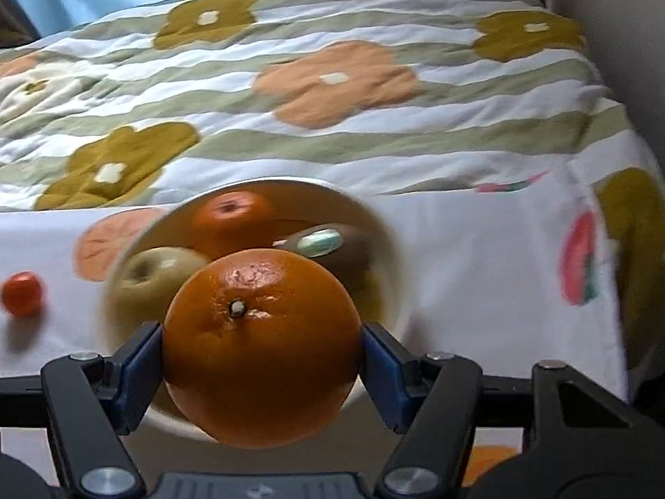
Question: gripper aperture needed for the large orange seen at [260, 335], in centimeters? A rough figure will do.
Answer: Close to 5 cm.

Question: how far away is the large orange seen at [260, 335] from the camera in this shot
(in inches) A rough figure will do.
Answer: Estimated at 5 in.

